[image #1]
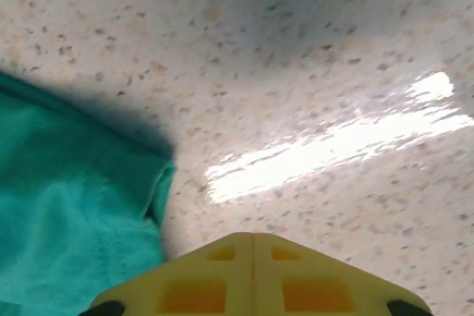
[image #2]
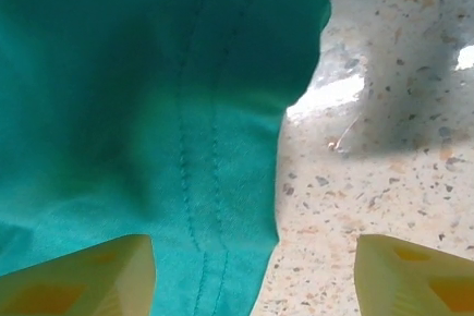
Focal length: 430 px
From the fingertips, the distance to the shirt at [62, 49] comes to 58 mm.
